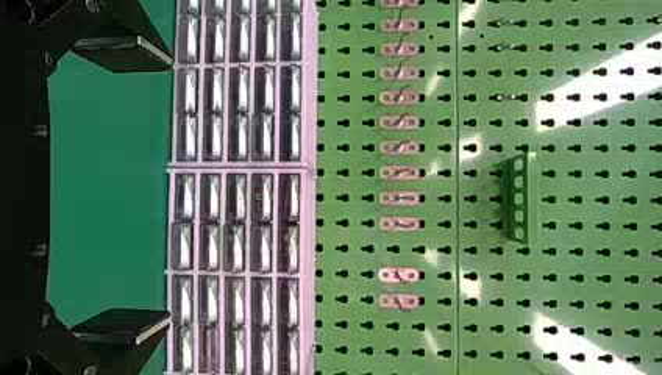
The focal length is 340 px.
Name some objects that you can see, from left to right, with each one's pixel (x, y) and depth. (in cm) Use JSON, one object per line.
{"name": "pink pegboard hook", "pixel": [386, 224], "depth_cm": 65.9}
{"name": "pink pegboard hook", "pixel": [394, 275], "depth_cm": 65.4}
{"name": "pink pegboard hook", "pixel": [402, 302], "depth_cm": 64.8}
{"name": "green pegboard", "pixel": [519, 230], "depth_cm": 60.1}

